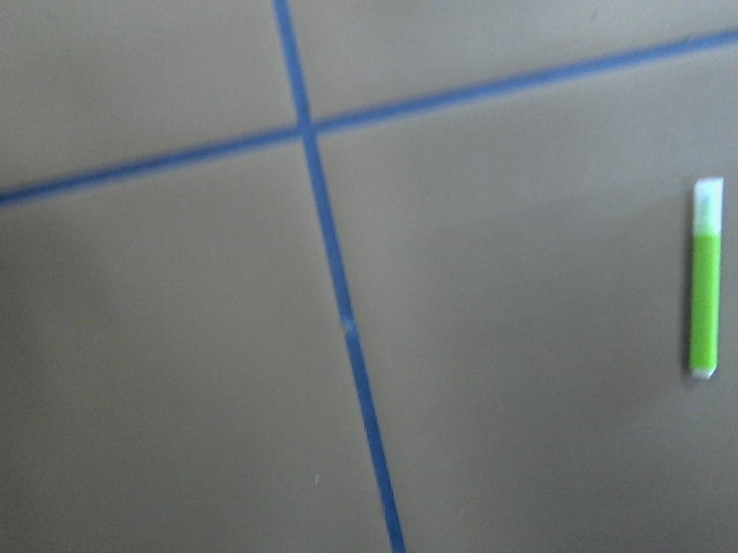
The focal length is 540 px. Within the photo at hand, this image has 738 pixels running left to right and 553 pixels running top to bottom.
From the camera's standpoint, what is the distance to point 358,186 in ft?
1.197

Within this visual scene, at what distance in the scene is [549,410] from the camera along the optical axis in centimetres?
37.7

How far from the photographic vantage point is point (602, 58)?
364mm

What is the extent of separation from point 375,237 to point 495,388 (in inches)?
5.31

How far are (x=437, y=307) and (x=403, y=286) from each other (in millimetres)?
28

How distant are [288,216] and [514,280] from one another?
0.162 m

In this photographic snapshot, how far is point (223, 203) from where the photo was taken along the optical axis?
363 mm

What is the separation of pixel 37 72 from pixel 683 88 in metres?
0.436

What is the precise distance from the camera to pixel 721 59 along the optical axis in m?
0.366

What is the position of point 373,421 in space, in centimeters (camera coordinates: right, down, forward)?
(0.2, 9.9, 37.4)

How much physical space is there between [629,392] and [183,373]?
1.020 feet

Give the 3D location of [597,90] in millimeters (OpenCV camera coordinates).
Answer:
(156, -129, 365)

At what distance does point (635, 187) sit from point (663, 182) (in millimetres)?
20

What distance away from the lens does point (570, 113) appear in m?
0.366

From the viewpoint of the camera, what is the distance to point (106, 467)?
371 millimetres

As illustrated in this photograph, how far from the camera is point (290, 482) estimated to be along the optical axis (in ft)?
1.231

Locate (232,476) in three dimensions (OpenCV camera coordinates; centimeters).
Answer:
(-9.6, 13.7, 37.4)

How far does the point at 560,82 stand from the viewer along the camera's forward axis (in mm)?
364
